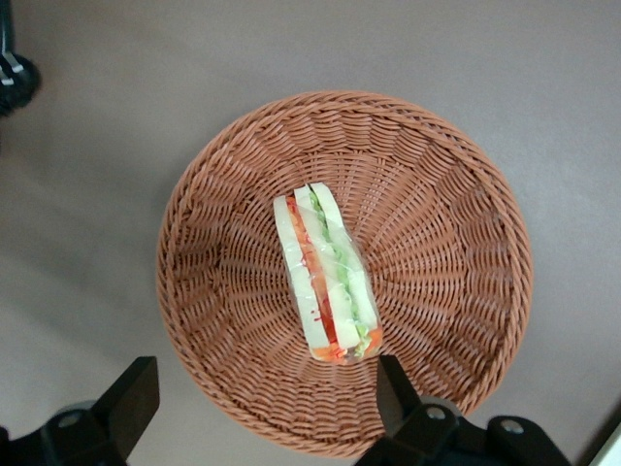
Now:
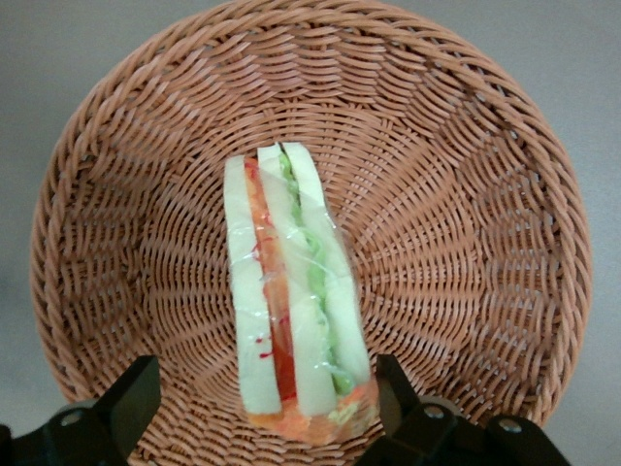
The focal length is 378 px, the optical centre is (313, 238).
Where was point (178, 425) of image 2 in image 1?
[259, 386]
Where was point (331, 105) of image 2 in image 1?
[341, 153]
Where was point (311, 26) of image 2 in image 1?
[321, 112]
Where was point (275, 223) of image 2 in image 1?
[312, 241]
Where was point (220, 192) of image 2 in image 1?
[271, 222]
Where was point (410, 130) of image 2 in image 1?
[398, 163]
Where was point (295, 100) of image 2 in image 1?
[315, 153]
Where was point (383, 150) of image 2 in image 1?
[381, 180]
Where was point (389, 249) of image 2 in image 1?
[393, 248]
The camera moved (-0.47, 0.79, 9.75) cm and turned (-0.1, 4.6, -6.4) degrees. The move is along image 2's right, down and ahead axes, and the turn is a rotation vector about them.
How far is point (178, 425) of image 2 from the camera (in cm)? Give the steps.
In image 1: (259, 386)
Lens distortion: small
Without the rotation = (259, 386) rotated by (0.1, -4.6, 6.4) degrees = (211, 379)
Parallax in y = 379 - 425 = -46 px
Pixels from centre = 379 - 238 = 141 px
Depth = (focal length * move down - pixels from centre * move ahead) / parallax = (378 * 0.79 - 141 * 9.75) / (-46) = (298.62 - 1374.75) / (-46) = -1076.13 / (-46) = 23.4 cm
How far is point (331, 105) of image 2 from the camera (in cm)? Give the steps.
In image 1: (341, 153)
Lens distortion: small
Without the rotation = (341, 153) rotated by (0.1, -4.6, 6.4) degrees = (320, 155)
Parallax in y = 155 - 105 = 50 px
Pixels from centre = 155 - 238 = -83 px
Depth = (focal length * move down - pixels from centre * move ahead) / parallax = (378 * 0.79 - (-83) * 9.75) / 50 = (298.62 - (-809.25)) / 50 = 1107.87 / 50 = 22.2 cm
